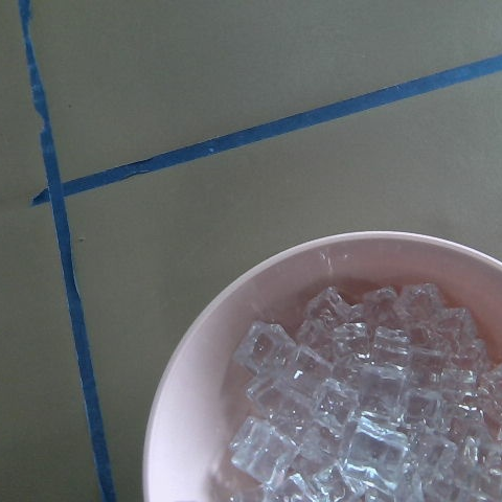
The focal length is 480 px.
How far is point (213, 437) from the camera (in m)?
0.260
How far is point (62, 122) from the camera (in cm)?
34.2
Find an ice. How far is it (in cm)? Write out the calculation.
Location: (265, 347)
Endpoints: (250, 370), (280, 325)
Size in pixels = sqrt((280 - 250)^2 + (370 - 325)^2) = 54 px
Actual size: about 2.9 cm
Depth = focal length * actual size / size in pixels = 480 * 2.9 / 54 = 25.8 cm
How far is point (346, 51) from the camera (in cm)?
32.1
